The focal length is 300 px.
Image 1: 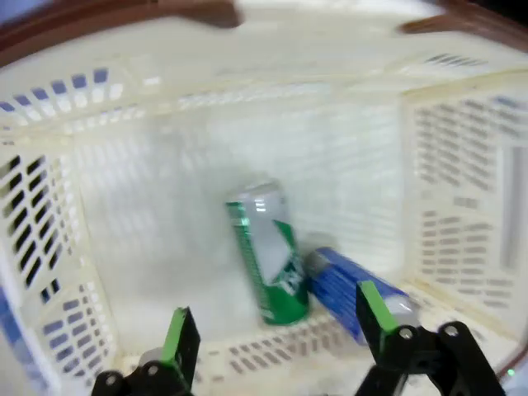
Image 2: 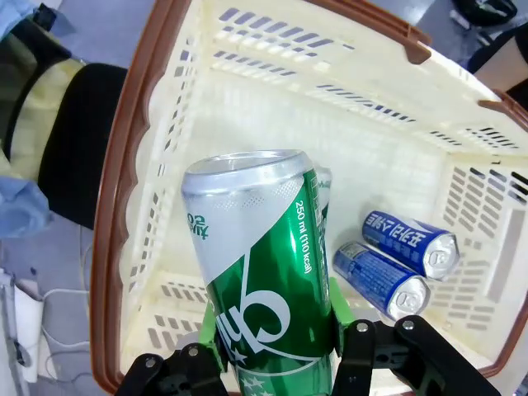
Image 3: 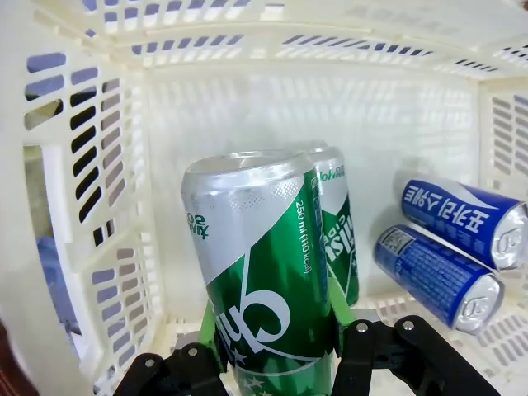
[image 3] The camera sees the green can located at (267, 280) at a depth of 4 inches.
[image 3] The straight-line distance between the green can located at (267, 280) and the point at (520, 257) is 7 inches.
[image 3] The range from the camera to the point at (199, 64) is 9 inches.
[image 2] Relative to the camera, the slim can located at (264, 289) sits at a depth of 4 inches.
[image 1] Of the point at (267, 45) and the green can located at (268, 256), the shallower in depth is the point at (267, 45).
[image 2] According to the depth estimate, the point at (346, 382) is 3 inches from the camera.
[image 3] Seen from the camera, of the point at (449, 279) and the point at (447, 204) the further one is the point at (447, 204).
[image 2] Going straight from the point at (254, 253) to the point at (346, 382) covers 2 inches.
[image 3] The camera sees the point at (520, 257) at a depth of 6 inches.
